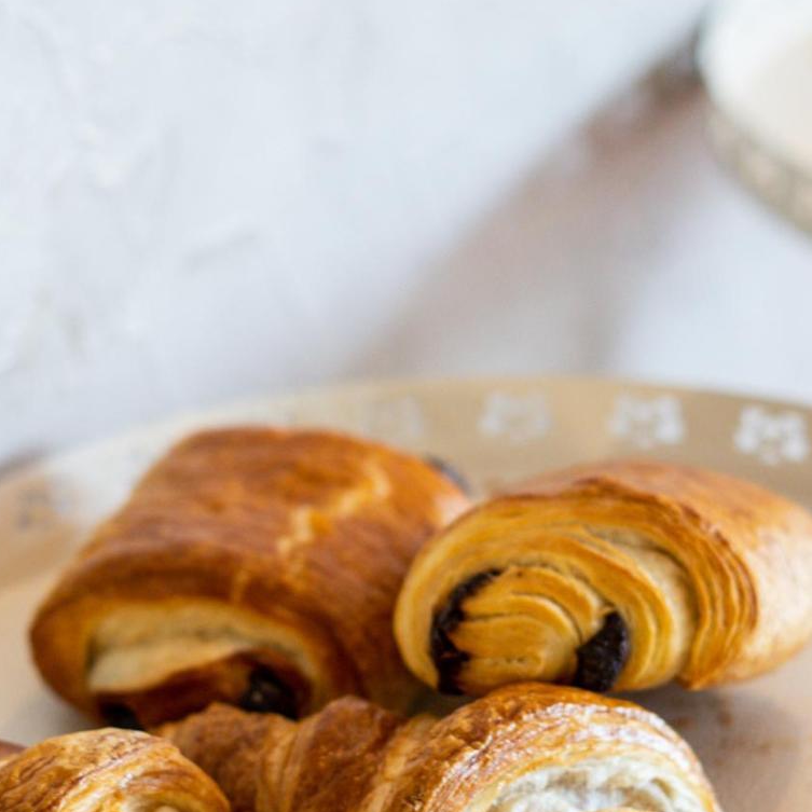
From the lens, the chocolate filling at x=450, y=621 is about 58 cm away.
